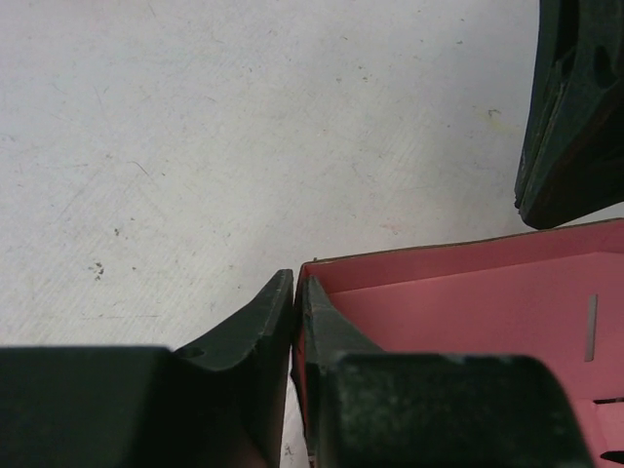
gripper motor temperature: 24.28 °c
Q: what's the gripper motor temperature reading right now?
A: the gripper motor is reading 24.28 °c.
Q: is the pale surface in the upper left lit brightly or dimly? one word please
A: brightly
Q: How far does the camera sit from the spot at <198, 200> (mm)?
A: 242 mm
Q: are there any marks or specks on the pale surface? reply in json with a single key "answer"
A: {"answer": "yes"}
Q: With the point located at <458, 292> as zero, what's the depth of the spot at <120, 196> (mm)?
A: 60 mm
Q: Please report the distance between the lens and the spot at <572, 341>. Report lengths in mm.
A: 185 mm
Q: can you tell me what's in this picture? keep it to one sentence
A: a close-up of a pinkish-red object with a raised rim on a scuffed pale surface, with dark gripper parts at the bottom and another dark object at the upper right.
